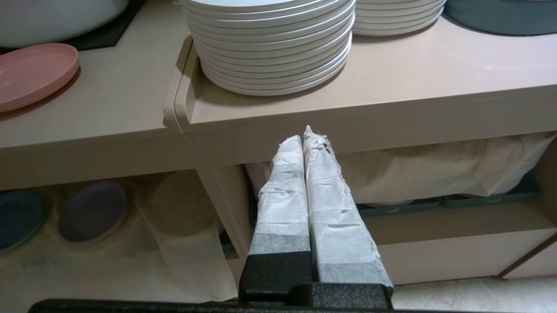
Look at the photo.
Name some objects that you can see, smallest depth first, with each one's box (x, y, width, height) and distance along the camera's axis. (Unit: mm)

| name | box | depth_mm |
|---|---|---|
| white plate | [186, 0, 163, 29] | 307 |
| white plate | [194, 40, 151, 26] | 356 |
| white plate | [190, 14, 164, 37] | 357 |
| white plate | [192, 16, 162, 43] | 360 |
| white plate | [201, 33, 151, 46] | 368 |
| white plate | [203, 41, 148, 45] | 386 |
| pink plate | [0, 43, 79, 69] | 491 |
| dark green tray | [441, 175, 101, 33] | 758 |
| purple plate | [58, 181, 70, 62] | 779 |

